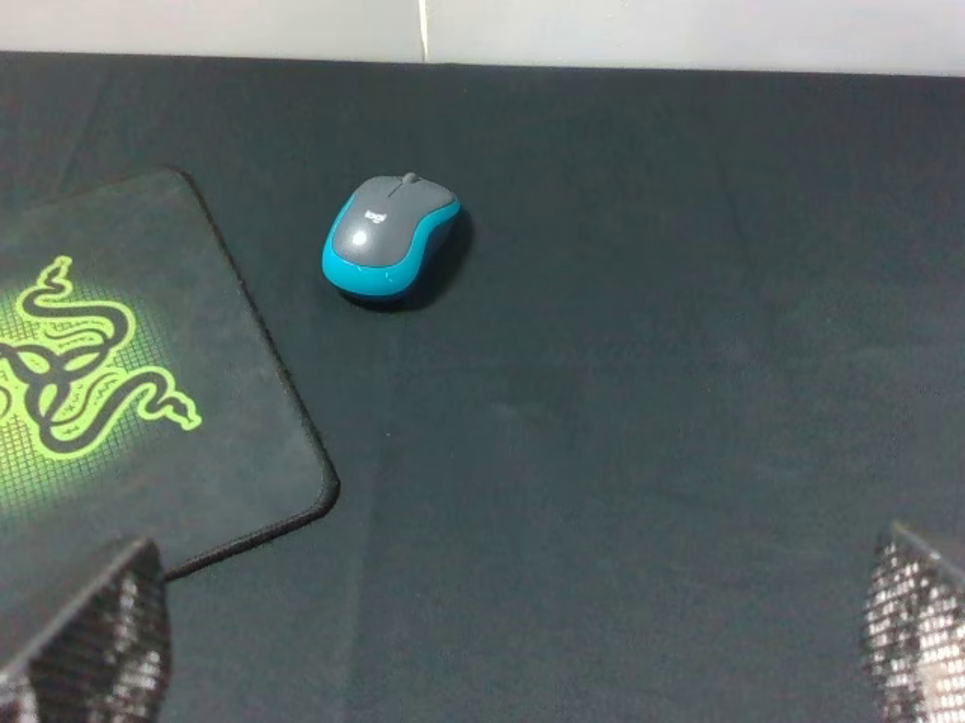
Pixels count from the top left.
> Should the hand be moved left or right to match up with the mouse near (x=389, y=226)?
left
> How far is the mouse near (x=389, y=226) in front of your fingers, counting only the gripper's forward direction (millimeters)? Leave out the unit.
380
